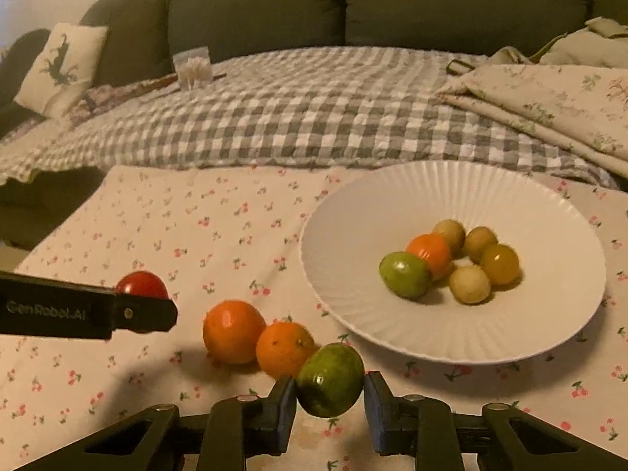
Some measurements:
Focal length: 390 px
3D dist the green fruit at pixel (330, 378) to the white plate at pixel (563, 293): 6.8 in
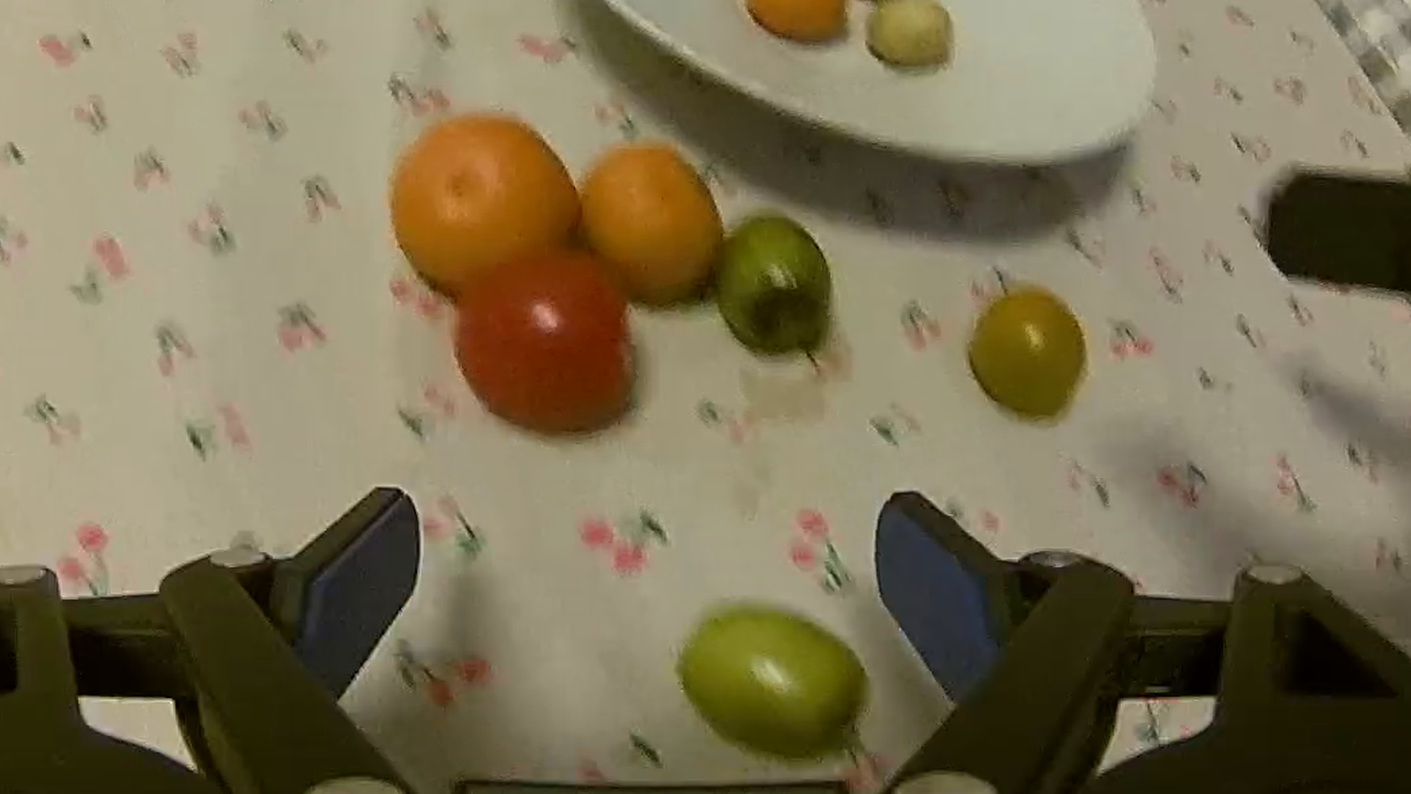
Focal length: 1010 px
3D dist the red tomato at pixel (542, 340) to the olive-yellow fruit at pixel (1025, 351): 4.7 in
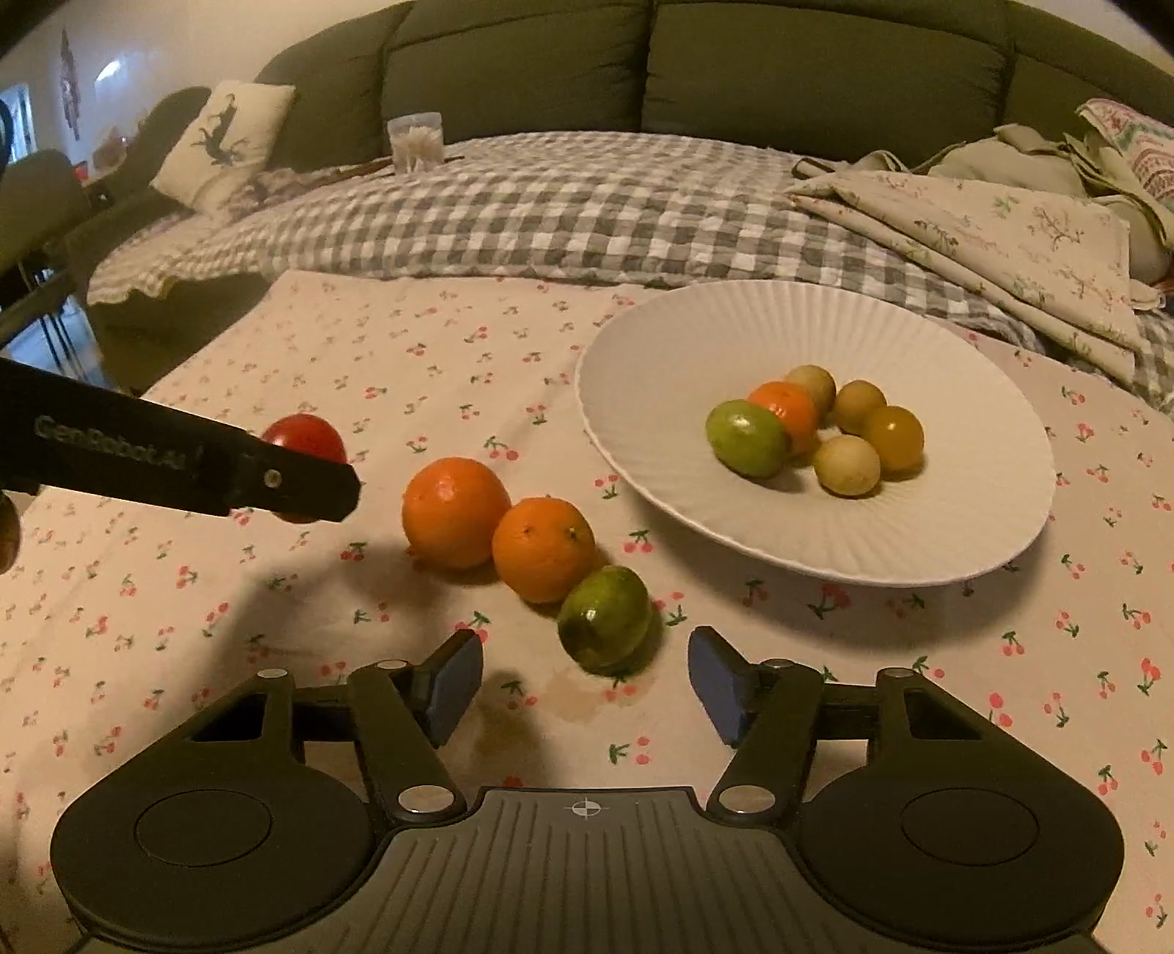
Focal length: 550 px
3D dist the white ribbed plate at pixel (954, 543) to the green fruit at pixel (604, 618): 4.8 in
